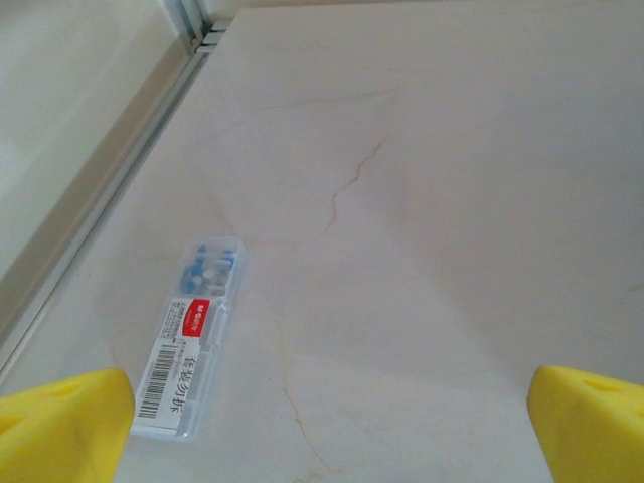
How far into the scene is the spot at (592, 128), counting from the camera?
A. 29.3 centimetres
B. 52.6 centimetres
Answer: A
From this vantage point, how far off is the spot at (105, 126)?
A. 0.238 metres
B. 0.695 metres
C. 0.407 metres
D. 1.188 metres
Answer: C
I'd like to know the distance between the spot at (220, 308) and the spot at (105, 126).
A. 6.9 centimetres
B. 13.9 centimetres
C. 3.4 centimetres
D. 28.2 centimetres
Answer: D
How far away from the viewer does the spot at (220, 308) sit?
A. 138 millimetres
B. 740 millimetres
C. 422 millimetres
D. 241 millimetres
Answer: D
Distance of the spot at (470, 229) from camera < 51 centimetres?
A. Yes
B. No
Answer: A
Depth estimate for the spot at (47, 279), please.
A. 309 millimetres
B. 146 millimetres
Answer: A
